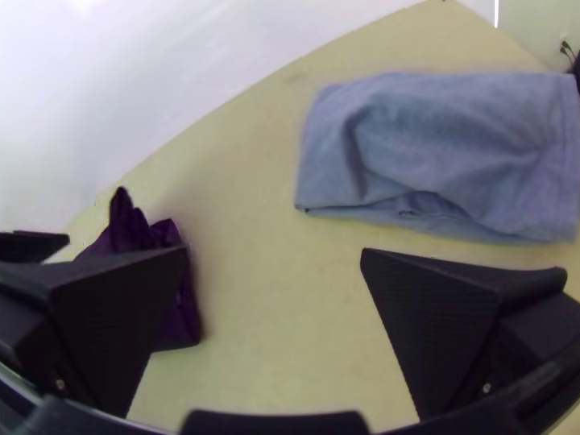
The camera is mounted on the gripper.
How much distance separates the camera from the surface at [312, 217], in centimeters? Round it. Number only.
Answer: 29
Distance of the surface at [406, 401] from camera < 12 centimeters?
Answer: Nope
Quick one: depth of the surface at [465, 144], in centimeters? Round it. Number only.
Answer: 20
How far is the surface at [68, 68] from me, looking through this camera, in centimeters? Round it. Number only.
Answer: 34
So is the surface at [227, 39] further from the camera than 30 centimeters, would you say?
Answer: Yep
